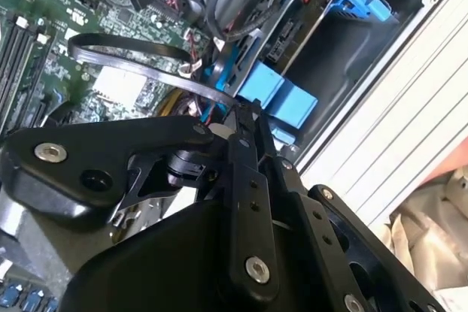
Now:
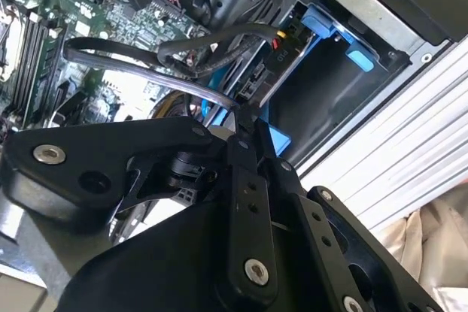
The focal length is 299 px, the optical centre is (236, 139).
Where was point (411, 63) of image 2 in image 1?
[422, 5]
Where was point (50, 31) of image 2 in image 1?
[40, 36]
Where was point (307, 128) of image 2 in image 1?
[323, 97]
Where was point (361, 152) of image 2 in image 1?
[348, 149]
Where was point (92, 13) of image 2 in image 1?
[85, 20]
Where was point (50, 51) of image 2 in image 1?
[36, 59]
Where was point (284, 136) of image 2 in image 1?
[310, 96]
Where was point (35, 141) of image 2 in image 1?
on the gripper
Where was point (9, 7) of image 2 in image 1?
out of view
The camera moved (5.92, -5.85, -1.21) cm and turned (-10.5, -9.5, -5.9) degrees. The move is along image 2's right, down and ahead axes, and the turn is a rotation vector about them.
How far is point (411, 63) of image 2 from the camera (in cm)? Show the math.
In image 1: (422, 5)
Lens distortion: small
Without the rotation = (422, 5) rotated by (10.5, 9.5, 5.9) degrees = (548, -65)
Shift in x = 548 - 411 = 137 px
Pixels from centre = 548 - 236 = 312 px
Depth = (focal length * move right - pixels from centre * move ahead) / shift = (299 * 5.92 - 312 * (-1.21)) / 137 = (1770.08 - (-377.52)) / 137 = 2147.6 / 137 = 15.7 cm
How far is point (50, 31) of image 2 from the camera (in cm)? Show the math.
In image 1: (40, 36)
Lens distortion: small
Without the rotation = (40, 36) rotated by (10.5, 9.5, 5.9) degrees = (105, -35)
Shift in y = -35 - 31 = -66 px
Pixels from centre = -35 - 139 = -174 px
Depth = (focal length * move down - pixels from centre * move ahead) / shift = (299 * (-5.85) - (-174) * (-1.21)) / (-66) = (-1749.15 - 210.54) / (-66) = -1959.69 / (-66) = 29.7 cm
